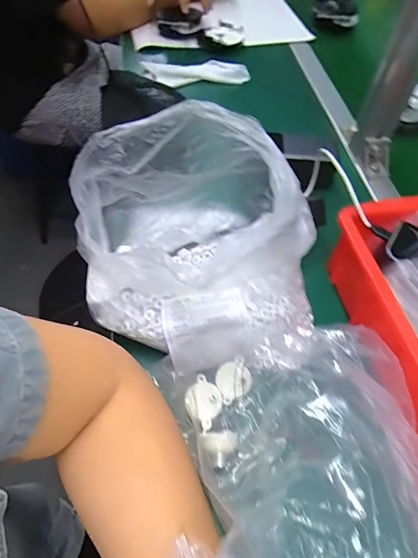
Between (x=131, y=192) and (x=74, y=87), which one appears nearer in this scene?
(x=131, y=192)

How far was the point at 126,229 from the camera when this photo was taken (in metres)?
0.404

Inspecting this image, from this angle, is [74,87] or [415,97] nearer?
[415,97]

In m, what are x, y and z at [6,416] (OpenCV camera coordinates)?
(-0.111, 0.076, 0.204)

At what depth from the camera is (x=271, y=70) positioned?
2.323ft

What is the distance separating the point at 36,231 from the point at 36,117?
51.0 cm

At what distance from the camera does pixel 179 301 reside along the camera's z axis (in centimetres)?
34.5

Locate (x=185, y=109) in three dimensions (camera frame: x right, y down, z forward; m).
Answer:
(-0.018, -0.130, 0.284)

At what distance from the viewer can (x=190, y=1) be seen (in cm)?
76.7

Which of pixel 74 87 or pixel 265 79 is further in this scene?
pixel 74 87

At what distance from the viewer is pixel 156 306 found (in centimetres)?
35.4

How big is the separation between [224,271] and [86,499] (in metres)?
0.180

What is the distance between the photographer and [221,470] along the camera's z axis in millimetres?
293

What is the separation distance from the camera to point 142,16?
75.9 cm

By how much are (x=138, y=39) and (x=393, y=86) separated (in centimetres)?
55.7

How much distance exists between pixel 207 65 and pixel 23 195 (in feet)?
2.854

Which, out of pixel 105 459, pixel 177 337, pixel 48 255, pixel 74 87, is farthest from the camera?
pixel 48 255

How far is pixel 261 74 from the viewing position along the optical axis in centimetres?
70.9

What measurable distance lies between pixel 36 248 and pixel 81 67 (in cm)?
65.6

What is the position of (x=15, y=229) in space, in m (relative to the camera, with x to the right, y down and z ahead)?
(-0.688, -0.175, 1.320)

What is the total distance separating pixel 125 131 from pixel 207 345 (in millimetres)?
195

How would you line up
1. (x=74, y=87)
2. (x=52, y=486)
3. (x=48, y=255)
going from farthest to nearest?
(x=48, y=255) > (x=74, y=87) > (x=52, y=486)

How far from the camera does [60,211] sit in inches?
50.07
